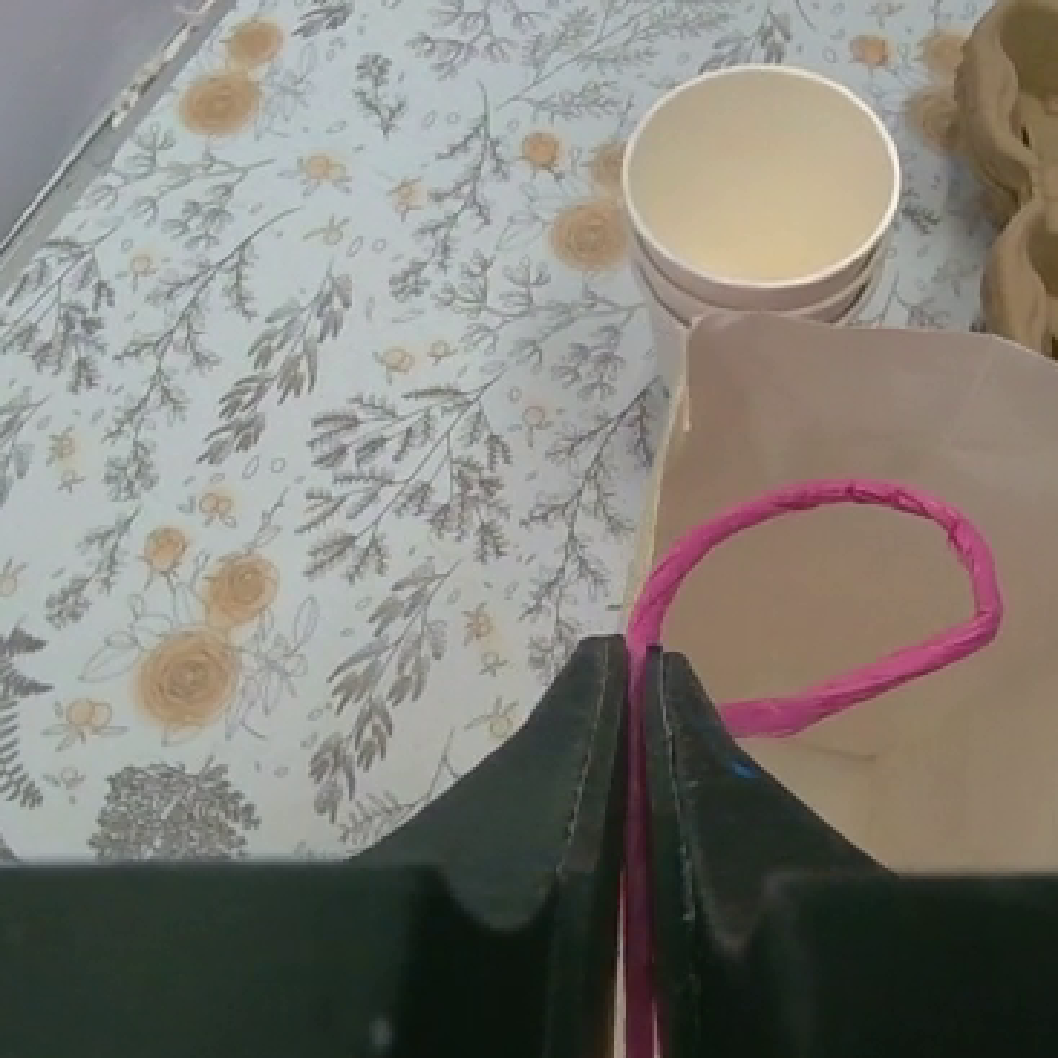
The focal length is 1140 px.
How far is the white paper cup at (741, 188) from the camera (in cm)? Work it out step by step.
Real span ≈ 8.7 cm
Opposite edges: (624, 188), (900, 188)
Apparent span = 900 - 624 = 276 px
Depth = focal length · real span / apparent span = 1140 · 8.7 / 276 = 35.9 cm
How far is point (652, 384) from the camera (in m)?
0.494
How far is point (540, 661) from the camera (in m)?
0.449
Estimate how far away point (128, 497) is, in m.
0.478
